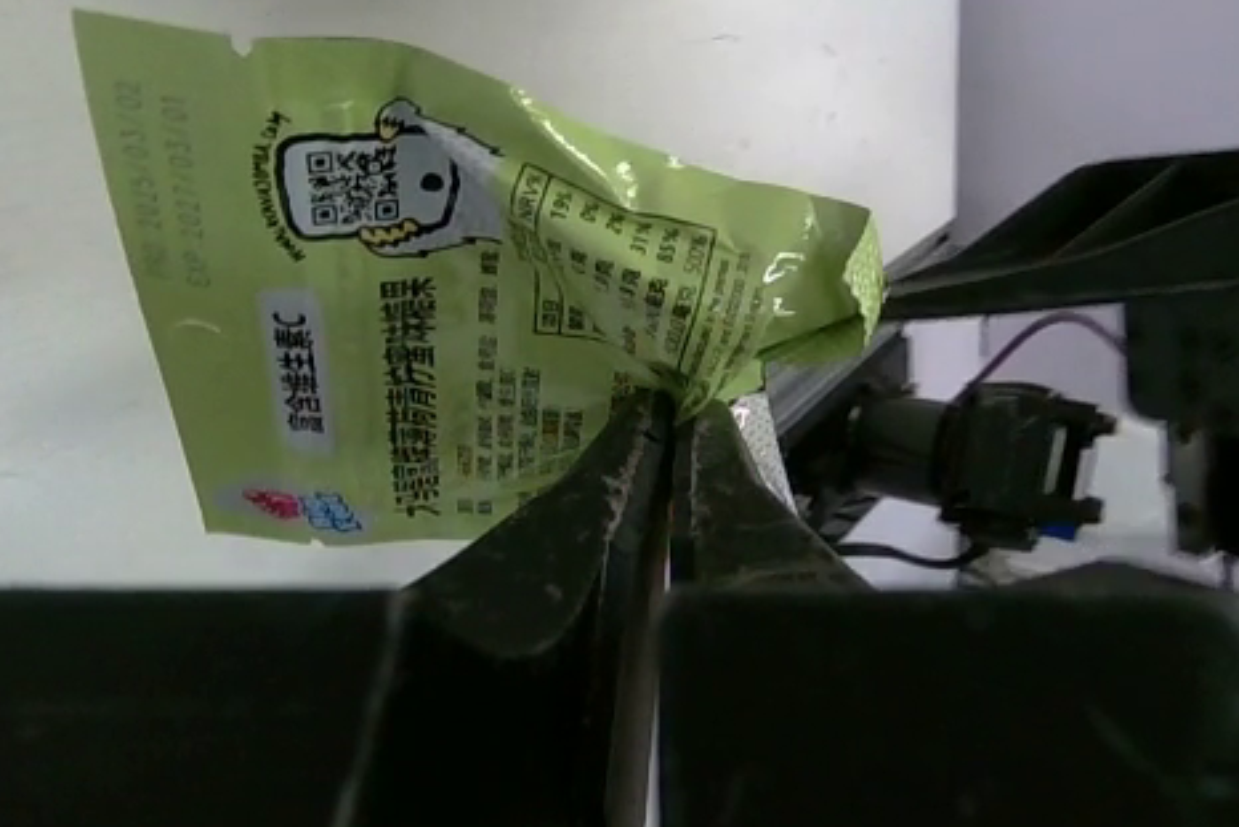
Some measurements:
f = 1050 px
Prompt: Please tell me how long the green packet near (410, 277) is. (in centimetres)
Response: 10.4 centimetres.

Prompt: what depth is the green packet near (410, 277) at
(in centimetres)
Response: 14.4 centimetres.

